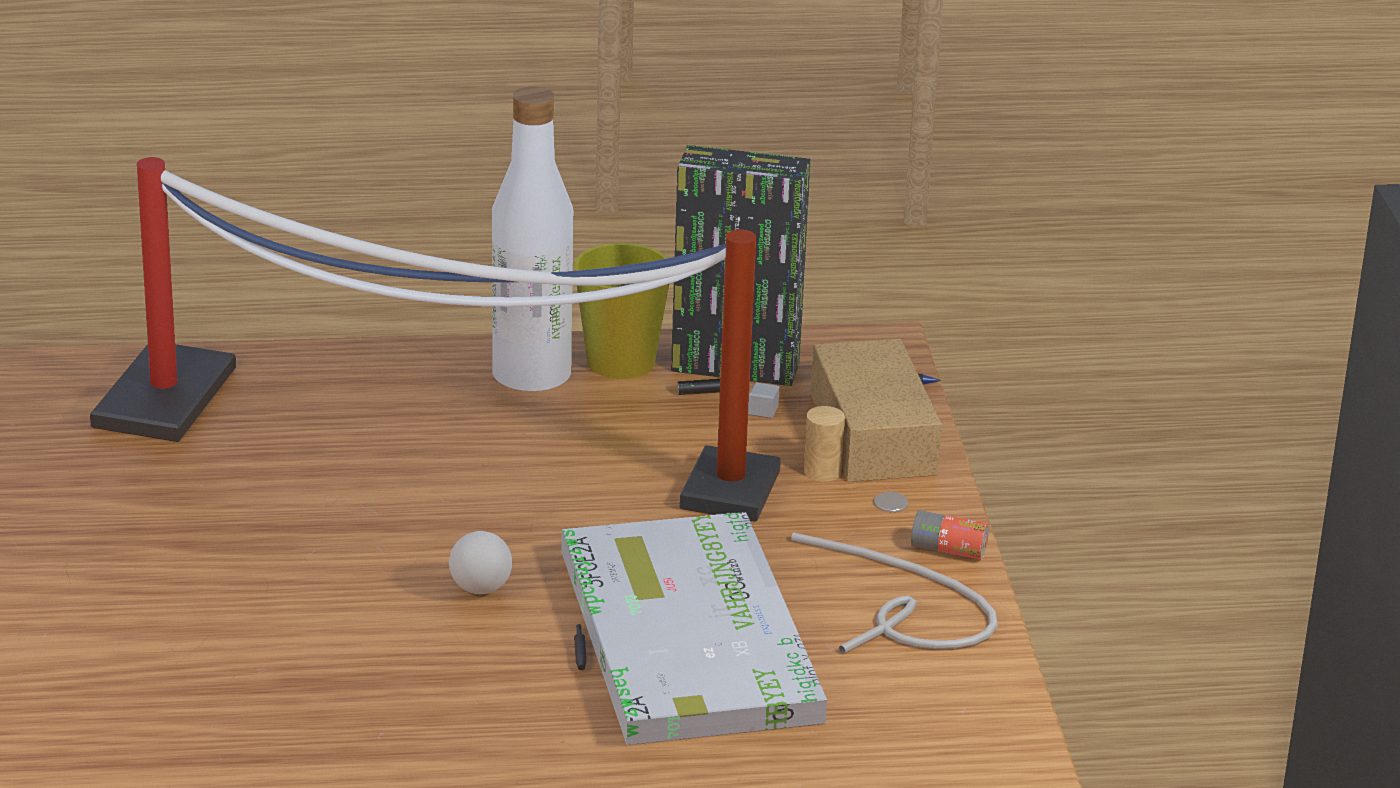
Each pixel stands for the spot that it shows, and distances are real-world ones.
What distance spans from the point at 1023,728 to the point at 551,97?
1.944 feet

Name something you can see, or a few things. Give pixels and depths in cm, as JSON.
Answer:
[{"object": "cylinder", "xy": [824, 443], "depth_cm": 236.3}, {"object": "battery", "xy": [698, 386], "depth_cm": 247.5}]

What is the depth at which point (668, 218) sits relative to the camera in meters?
4.038

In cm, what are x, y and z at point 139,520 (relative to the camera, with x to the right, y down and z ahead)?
(-39.3, 8.9, 230.7)

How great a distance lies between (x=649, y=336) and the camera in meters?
2.483

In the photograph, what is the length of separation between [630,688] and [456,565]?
174mm

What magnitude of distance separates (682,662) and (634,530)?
0.160 meters

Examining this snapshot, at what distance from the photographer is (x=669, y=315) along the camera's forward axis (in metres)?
3.828

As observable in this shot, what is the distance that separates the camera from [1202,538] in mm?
3452

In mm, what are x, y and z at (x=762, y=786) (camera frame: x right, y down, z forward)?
(39, 246, 2067)

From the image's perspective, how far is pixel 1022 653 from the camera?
2.201 m

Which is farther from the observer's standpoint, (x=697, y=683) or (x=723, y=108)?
(x=723, y=108)

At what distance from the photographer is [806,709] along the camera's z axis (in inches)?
83.32

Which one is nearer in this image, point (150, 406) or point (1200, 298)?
point (150, 406)

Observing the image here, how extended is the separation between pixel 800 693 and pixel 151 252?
0.604 m

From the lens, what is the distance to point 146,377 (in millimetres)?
2448

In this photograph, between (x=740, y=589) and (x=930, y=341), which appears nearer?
(x=740, y=589)

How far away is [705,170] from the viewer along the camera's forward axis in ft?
7.931
